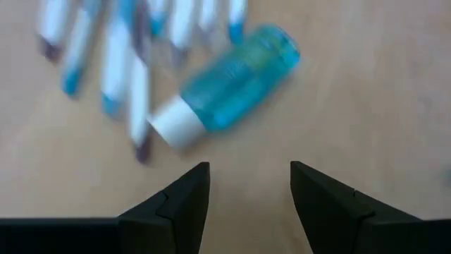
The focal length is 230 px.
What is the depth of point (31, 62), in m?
0.153
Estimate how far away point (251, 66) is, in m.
0.129
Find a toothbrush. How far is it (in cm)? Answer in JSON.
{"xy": [88, 13], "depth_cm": 16.2}
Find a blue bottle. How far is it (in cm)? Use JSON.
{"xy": [229, 87], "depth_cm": 12.3}
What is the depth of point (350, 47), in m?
0.152
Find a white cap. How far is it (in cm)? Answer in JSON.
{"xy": [176, 123], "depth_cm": 11.6}
